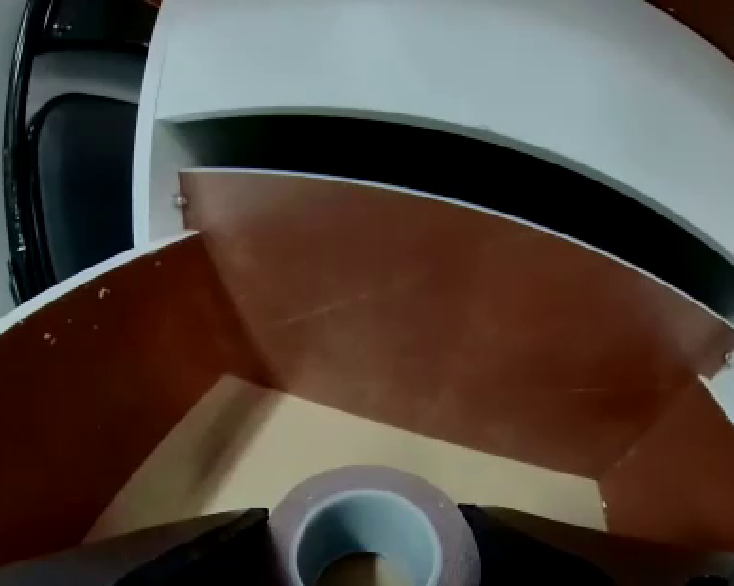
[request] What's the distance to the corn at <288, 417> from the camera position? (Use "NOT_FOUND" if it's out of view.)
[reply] NOT_FOUND
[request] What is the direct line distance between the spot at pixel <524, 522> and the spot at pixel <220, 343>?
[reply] Around 17.7 centimetres, point to point.
